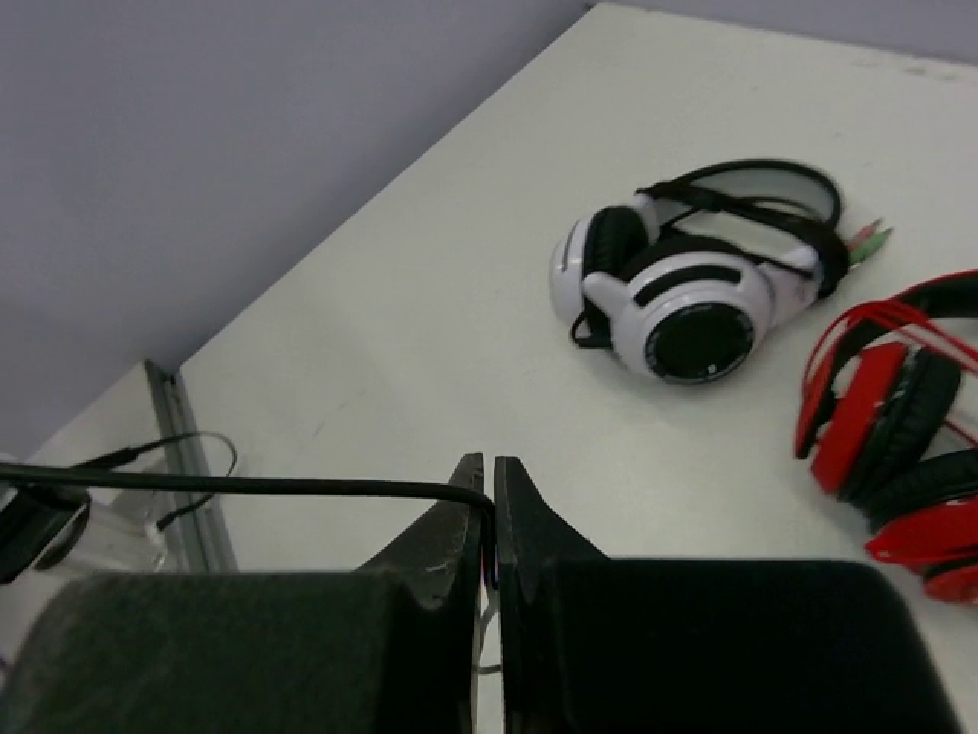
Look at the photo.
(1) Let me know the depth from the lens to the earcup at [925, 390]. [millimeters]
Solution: 260 mm
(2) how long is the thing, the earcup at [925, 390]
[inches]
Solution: 2.9 in
